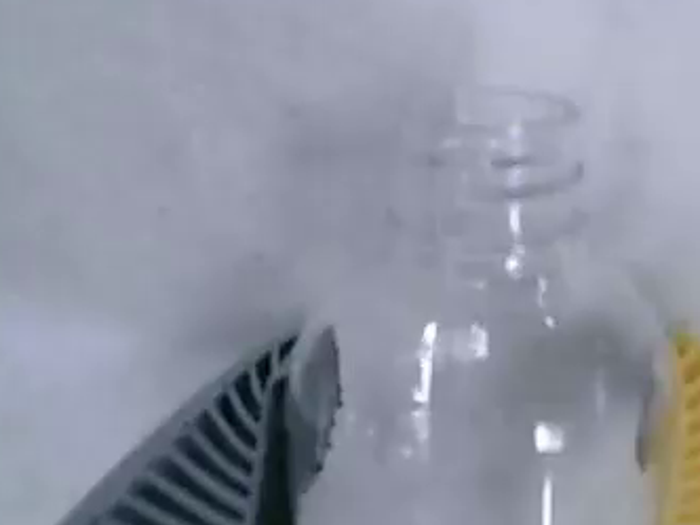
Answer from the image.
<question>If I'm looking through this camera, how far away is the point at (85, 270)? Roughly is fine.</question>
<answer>approximately 13 cm</answer>
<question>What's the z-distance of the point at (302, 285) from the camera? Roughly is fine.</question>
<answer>approximately 13 cm</answer>
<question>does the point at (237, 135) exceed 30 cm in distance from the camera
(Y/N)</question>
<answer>N</answer>
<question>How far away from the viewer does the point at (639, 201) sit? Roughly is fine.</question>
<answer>approximately 12 cm</answer>
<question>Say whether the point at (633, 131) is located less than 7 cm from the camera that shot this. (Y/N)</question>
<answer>N</answer>
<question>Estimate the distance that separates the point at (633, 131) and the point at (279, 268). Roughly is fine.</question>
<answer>approximately 5 cm</answer>
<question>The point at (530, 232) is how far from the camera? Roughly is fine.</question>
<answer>approximately 13 cm</answer>
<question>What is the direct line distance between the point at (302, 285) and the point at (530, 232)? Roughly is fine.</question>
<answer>approximately 3 cm</answer>
